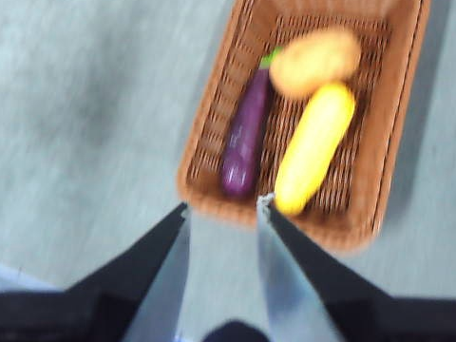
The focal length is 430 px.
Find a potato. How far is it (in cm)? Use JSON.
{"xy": [315, 62], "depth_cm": 41.4}
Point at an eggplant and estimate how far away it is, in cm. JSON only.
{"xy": [244, 135], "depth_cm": 42.5}
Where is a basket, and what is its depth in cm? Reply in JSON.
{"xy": [399, 102], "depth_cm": 38.7}
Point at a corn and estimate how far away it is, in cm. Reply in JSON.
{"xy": [313, 147], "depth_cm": 40.4}
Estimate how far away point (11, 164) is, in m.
0.561
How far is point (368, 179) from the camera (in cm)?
38.2
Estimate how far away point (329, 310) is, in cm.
7.2
